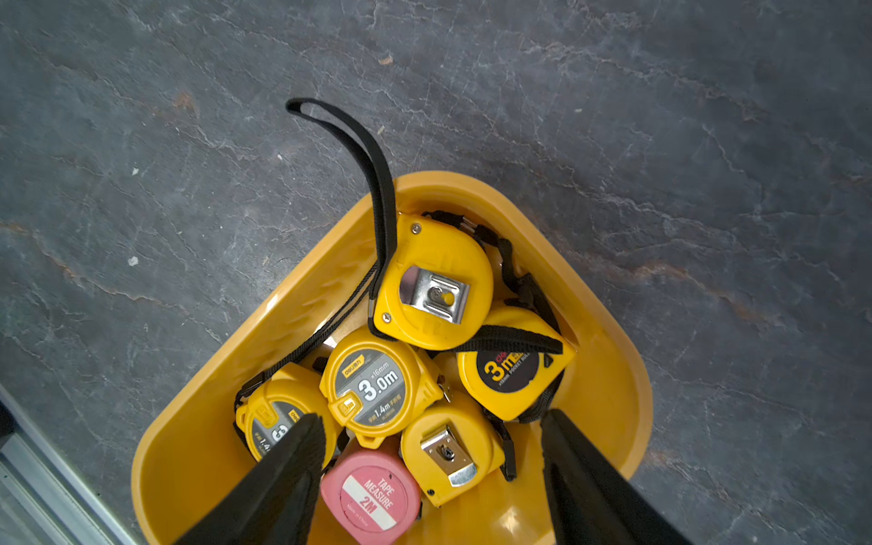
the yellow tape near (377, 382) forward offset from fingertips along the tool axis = 6 centimetres
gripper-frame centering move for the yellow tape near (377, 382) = 3 centimetres to the left, 4 centimetres down
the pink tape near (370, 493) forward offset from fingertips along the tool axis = 5 centimetres
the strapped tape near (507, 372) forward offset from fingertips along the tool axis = 7 centimetres
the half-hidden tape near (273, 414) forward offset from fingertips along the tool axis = 6 centimetres
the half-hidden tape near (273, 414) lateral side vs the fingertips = Left
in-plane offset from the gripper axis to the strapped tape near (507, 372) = 4 centimetres to the right, 4 centimetres down
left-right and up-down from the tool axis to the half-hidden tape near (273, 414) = 9 centimetres to the left, 7 centimetres down
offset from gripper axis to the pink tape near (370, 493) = 4 centimetres to the left, 12 centimetres down
